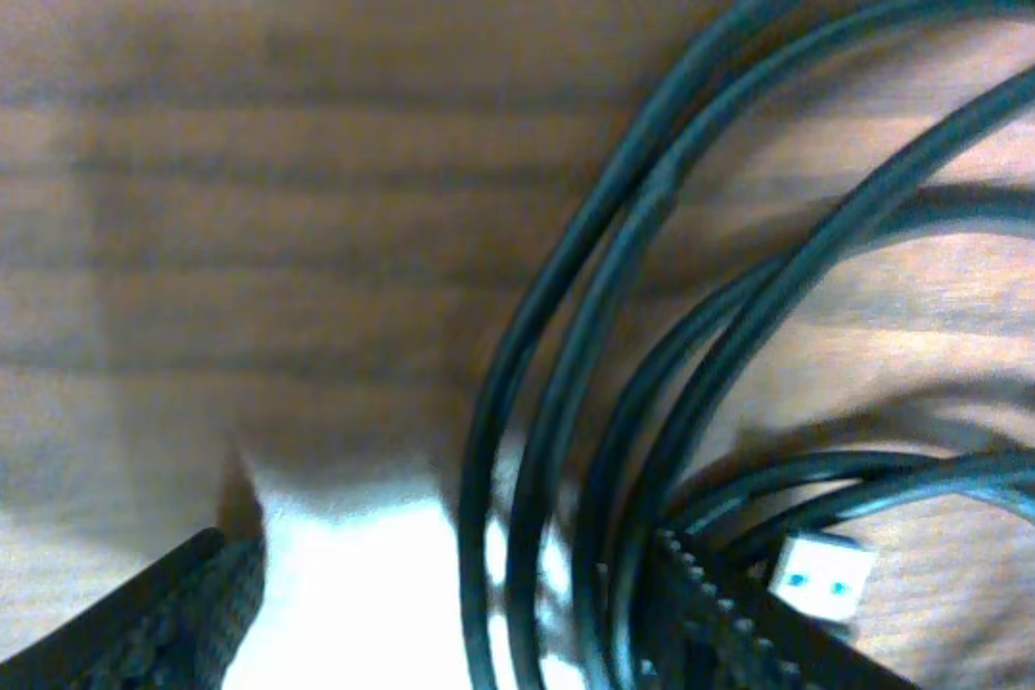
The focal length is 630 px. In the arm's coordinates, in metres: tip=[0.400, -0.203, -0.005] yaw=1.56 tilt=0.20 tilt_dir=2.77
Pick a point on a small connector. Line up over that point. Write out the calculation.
Small connector: at (825, 564)
Where the gripper would land: (436, 554)
Gap right in the image ≈ 0.060 m
Gap up in the image ≈ 0.000 m
Image right, in the arm's axes = (cos(yaw), sin(yaw)) = (cos(1.56), sin(1.56)) = (0.011, 1.000)
Image up, in the arm's axes = (-sin(yaw), cos(yaw)) = (-1.000, 0.011)
Move = gap right · image right + gap up · image up = 0.060 · (0.011, 1.000) + 0.000 · (-1.000, 0.011) = (0.001, 0.060) m
New position = tip + move = (0.400, -0.203) + (0.001, 0.060) = (0.401, -0.143) m
Distance to move = √(0.001² + 0.060²) = 0.060 m
Lined up already (within 0.02 m)? 0.060 ≥ 0.02, so no
